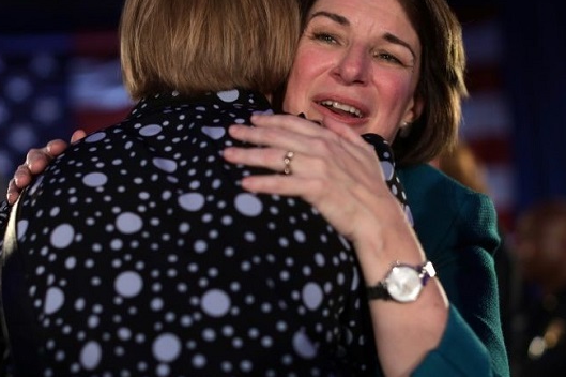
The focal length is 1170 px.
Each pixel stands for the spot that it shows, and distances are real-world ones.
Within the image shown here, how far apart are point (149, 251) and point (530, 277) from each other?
15.9 feet

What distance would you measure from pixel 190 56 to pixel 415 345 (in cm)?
49

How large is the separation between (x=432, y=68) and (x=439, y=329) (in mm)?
936

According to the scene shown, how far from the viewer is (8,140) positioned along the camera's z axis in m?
6.55

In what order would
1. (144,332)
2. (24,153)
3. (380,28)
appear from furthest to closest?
1. (24,153)
2. (380,28)
3. (144,332)

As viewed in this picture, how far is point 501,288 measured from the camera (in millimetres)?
3298

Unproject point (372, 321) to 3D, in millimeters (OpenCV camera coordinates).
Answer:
(120, 178, 1561)

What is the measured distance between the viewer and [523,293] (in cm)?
636

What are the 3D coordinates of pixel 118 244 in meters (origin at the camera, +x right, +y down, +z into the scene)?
(-0.20, 0.07, 1.42)

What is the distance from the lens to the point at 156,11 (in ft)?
5.21

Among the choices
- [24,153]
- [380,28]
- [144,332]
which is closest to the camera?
[144,332]

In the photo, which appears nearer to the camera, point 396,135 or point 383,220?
point 383,220

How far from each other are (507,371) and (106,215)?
71 cm

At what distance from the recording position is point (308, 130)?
1.58m

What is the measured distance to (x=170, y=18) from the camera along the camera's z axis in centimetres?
157

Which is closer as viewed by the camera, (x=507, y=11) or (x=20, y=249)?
(x=20, y=249)

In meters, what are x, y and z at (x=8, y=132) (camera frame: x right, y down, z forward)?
(-1.56, -0.32, 6.60)

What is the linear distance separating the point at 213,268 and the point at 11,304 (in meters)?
0.26

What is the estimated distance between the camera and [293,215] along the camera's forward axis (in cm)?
147

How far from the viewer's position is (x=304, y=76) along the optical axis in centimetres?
225

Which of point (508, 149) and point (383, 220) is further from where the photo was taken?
point (508, 149)

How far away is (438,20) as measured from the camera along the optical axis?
7.67 feet

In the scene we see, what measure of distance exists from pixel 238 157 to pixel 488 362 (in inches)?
18.2
